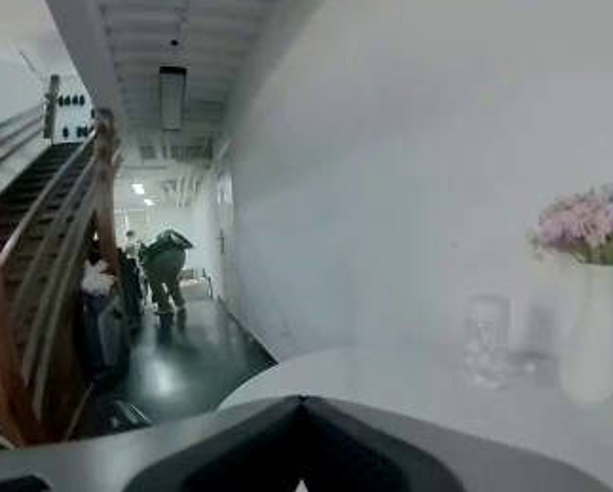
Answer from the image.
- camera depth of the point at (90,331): 1.78 m
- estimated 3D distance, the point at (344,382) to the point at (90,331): 2.15 m
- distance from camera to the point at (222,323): 3.28 m
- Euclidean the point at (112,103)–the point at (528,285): 3.43 m
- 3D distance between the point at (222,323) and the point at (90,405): 1.82 m
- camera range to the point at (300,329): 1.61 m
